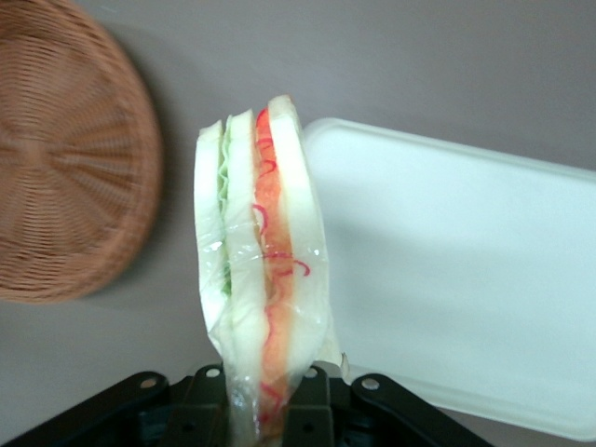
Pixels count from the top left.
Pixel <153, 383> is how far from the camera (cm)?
11.0

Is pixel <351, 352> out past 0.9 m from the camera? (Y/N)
N

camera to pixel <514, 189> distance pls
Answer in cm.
34.1

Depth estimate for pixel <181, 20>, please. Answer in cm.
34.1

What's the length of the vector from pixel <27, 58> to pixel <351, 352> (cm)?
44.0

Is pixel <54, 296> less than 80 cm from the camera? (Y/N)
Y

